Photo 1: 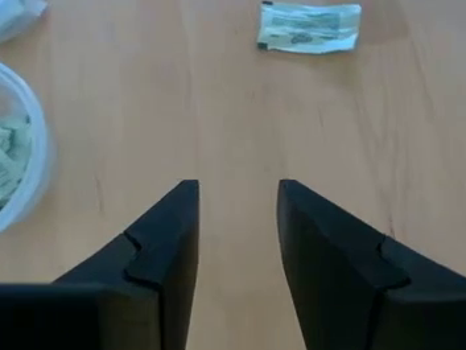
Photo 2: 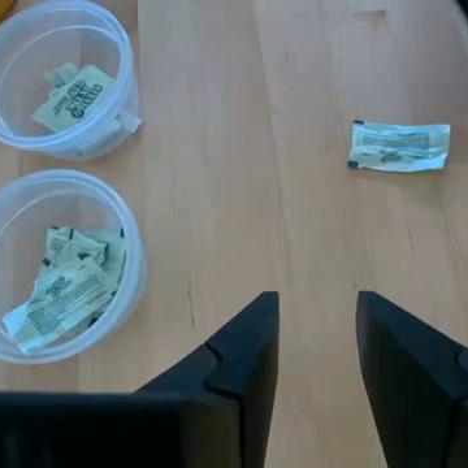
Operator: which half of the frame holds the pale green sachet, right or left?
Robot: Right.
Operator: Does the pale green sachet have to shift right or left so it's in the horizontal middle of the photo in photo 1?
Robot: Left.
